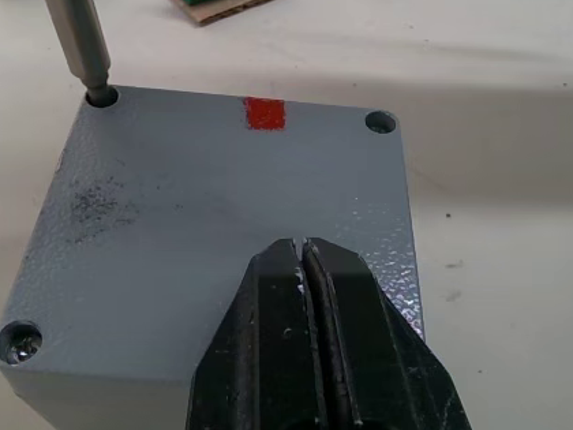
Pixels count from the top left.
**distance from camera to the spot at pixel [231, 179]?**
Its depth is about 112 mm.

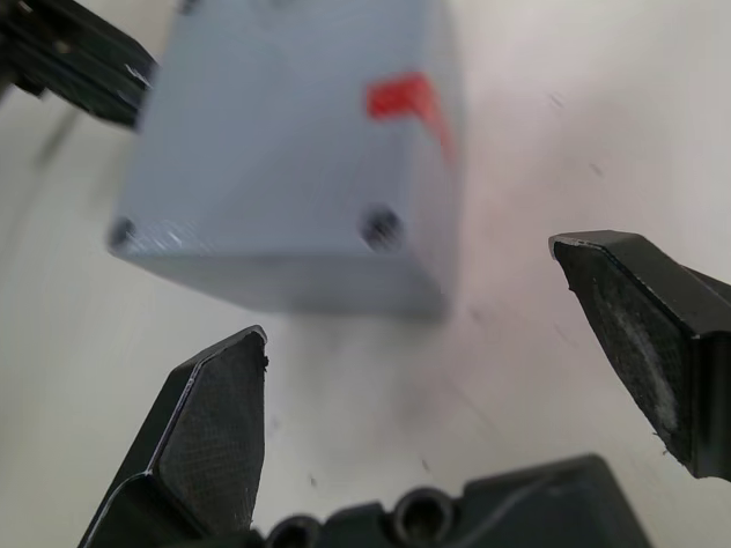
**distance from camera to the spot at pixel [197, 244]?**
Its depth is about 85 mm.

